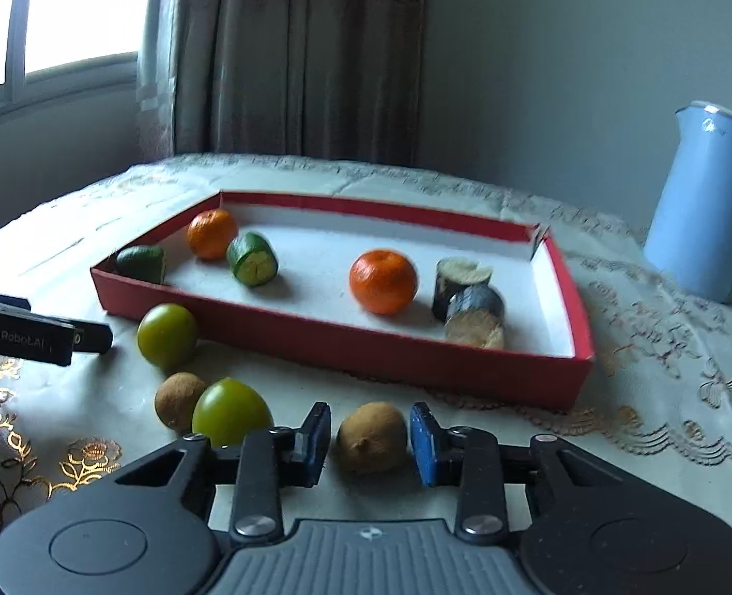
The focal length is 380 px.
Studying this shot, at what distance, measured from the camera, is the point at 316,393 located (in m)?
0.184

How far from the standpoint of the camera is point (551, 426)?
0.171 meters

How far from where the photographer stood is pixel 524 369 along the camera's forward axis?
16.9cm

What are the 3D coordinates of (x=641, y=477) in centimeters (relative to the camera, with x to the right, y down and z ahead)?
(13.6, 8.6, 13.9)

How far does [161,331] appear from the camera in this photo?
6.95 inches

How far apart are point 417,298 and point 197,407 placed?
0.554ft

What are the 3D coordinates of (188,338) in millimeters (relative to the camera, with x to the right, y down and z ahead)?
(-92, 20, 184)

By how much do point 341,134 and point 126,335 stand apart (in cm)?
103.8

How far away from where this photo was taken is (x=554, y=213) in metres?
0.506

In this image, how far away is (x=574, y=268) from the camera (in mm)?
345

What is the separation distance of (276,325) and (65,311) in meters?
0.187

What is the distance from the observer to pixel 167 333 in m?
0.177

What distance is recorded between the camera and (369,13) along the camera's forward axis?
991 millimetres

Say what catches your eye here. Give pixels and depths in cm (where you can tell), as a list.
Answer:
- loose green fruit (168,336): 17.7 cm
- tray (353,348): 18.3 cm
- blue kettle (710,203)

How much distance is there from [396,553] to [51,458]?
0.558 ft

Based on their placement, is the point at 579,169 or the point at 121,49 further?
the point at 579,169

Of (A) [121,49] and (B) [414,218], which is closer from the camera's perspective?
(B) [414,218]

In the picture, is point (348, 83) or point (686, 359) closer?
point (686, 359)
